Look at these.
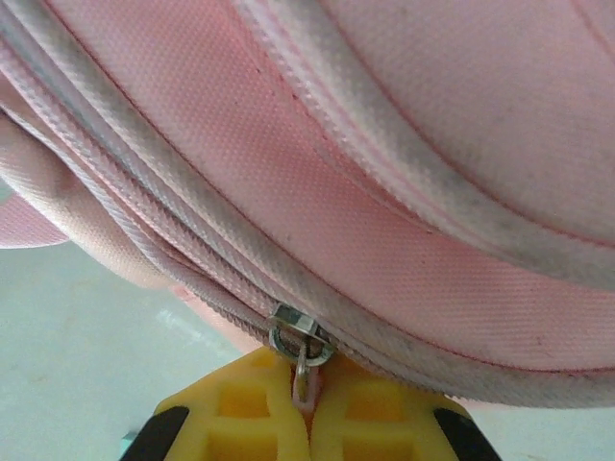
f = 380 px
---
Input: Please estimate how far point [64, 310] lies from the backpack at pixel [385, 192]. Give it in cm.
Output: 19.7 cm.
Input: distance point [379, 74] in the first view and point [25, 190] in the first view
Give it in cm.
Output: 7.2 cm.
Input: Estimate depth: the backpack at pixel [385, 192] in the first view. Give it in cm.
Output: 5.9 cm.
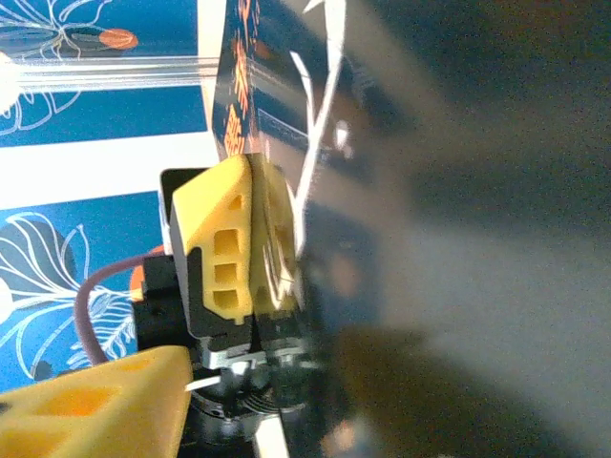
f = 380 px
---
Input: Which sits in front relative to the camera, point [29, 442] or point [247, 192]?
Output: Point [29, 442].
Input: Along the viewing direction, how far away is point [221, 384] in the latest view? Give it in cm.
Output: 19.3 cm.
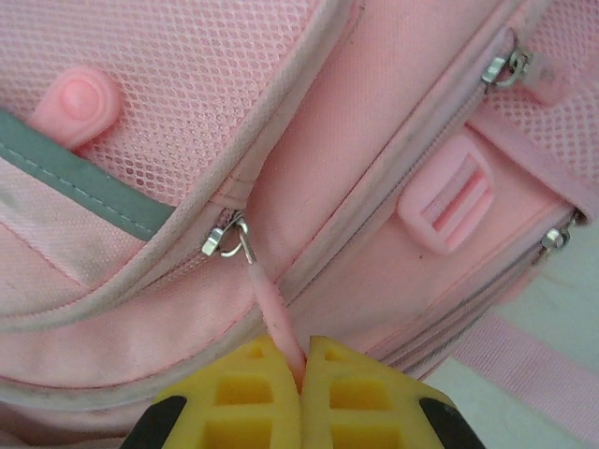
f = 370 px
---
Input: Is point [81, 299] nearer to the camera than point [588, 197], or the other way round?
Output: Point [81, 299].
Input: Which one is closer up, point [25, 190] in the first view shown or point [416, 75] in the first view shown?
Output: Point [416, 75] in the first view shown.
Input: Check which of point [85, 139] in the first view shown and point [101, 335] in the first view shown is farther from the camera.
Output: Point [101, 335] in the first view shown.
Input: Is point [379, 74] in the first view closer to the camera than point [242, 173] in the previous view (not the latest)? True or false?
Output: True.
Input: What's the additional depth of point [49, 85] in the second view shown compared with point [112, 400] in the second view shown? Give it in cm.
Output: 62.3 cm.
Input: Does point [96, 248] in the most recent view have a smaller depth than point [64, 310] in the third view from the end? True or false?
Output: True.
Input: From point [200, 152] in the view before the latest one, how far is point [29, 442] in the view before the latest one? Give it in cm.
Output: 74.1 cm.
